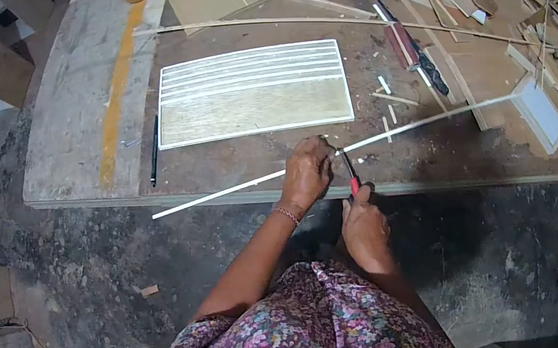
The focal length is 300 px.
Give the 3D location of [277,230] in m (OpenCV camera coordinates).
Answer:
(-0.003, 0.077, 0.393)

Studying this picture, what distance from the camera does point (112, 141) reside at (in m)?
0.569

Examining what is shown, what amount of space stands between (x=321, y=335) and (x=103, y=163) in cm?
55.6

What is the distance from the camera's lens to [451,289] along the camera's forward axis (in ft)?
3.981

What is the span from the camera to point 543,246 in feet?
4.044

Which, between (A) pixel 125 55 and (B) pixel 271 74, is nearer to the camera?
(B) pixel 271 74

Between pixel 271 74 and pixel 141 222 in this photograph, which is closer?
pixel 271 74

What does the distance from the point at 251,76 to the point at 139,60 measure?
1.038 feet

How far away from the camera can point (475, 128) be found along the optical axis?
477mm

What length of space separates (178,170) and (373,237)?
0.334m

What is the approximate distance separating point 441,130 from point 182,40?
1.757ft

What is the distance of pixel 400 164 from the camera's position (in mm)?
465

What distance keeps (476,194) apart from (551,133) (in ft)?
3.308

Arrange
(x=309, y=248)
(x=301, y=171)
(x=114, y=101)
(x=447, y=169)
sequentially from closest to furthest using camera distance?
(x=301, y=171) < (x=447, y=169) < (x=114, y=101) < (x=309, y=248)

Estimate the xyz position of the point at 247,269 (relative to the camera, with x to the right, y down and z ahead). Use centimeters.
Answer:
(-4.1, 12.2, 36.3)

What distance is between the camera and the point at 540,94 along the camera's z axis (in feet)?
1.511

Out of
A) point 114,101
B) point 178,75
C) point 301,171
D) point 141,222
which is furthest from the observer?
point 141,222

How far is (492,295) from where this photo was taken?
3.881 feet

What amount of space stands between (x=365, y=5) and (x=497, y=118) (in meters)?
0.367

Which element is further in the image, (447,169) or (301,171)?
(447,169)

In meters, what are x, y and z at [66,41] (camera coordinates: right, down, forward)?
(-0.642, -0.402, 0.644)

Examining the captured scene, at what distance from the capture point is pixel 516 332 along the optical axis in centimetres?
106.0

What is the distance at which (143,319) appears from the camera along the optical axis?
131.5 centimetres
